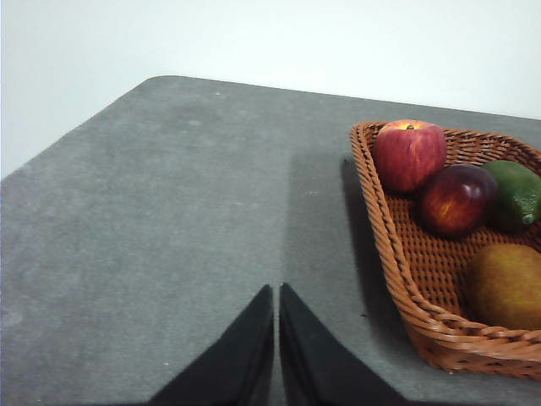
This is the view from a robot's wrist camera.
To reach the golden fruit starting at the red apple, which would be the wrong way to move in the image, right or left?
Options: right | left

left

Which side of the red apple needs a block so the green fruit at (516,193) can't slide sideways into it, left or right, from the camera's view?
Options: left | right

right

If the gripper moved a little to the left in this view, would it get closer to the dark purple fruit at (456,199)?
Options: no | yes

no

